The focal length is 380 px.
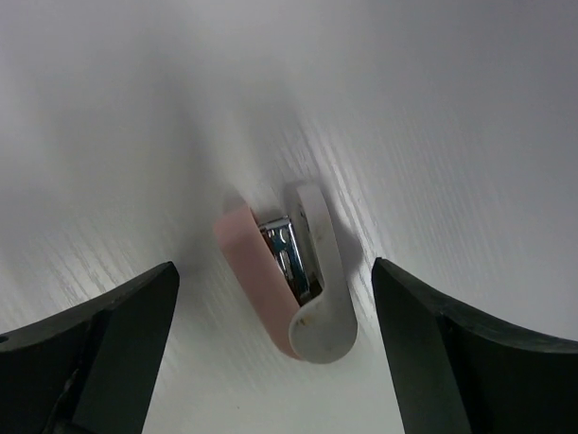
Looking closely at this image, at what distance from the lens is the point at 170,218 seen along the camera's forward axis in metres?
0.151

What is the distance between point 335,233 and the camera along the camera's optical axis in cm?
16.0

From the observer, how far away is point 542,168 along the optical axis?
0.166m

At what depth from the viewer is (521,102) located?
0.524 ft

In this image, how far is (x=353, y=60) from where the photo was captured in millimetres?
149

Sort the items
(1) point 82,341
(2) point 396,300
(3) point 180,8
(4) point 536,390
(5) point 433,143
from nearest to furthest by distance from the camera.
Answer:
1. (4) point 536,390
2. (1) point 82,341
3. (2) point 396,300
4. (3) point 180,8
5. (5) point 433,143

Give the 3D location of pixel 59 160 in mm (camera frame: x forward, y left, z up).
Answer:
(143, 89, 22)

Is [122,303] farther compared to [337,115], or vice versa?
[337,115]

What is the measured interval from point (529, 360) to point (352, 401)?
14.1cm

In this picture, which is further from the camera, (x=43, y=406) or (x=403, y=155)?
(x=403, y=155)

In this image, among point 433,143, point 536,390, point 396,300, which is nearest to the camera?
point 536,390

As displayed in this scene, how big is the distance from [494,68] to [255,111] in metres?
0.102

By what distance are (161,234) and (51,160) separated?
0.164 feet

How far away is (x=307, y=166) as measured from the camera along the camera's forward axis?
154 mm

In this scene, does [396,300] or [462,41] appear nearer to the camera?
[396,300]

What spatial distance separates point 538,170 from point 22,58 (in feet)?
0.706

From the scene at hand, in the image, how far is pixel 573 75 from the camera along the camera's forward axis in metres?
0.160

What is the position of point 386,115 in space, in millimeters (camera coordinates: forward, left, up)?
(154, -40, 42)

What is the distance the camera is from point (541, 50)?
15.7 centimetres

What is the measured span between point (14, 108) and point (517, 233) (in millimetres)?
215

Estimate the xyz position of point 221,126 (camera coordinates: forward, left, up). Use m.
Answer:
(0.147, 0.026, 0.036)

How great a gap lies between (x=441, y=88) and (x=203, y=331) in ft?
0.472

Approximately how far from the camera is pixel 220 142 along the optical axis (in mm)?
148
